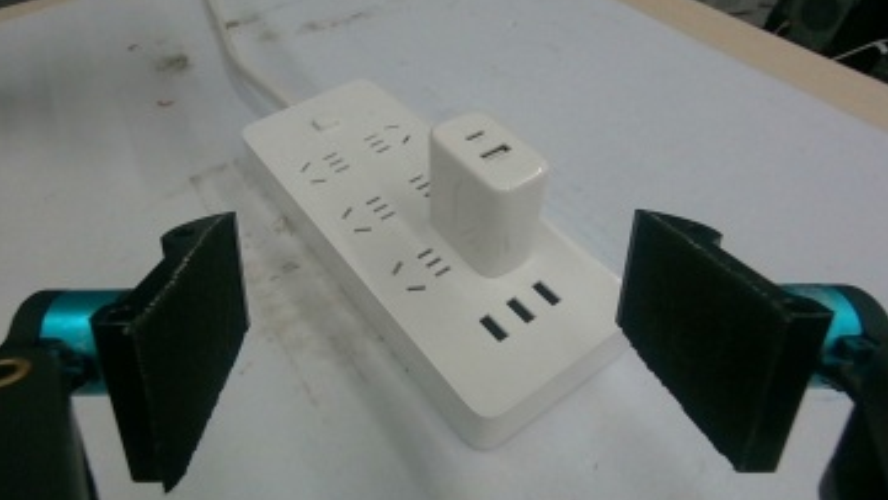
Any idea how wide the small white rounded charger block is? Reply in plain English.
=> The breadth of the small white rounded charger block is about 4.6 centimetres.
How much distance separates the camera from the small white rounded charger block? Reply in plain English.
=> The camera sees the small white rounded charger block at a depth of 19.5 centimetres.
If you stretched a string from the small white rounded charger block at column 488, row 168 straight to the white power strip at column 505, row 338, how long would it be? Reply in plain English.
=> distance from the small white rounded charger block at column 488, row 168 to the white power strip at column 505, row 338 is roughly 6.4 centimetres
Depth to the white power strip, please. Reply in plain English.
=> From the look of it, the white power strip is 20.3 centimetres from the camera.
